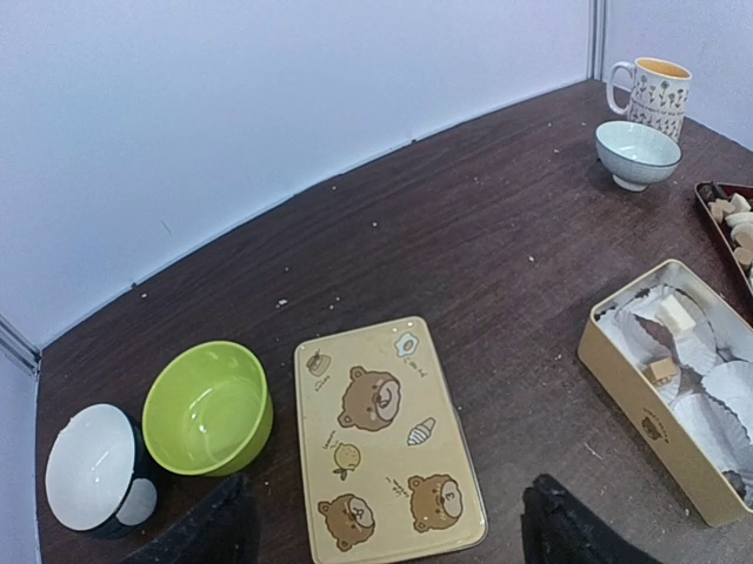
Hooking the green bowl at pixel [207, 408] and towing it rightward across the picture would take it which way, away from the centre or toward the centre?
toward the centre
If the photo were mistakenly rotated 180 degrees and then flipped top-to-bottom, which side of centre would the green bowl at pixel [207, 408] be on, left or right?
right
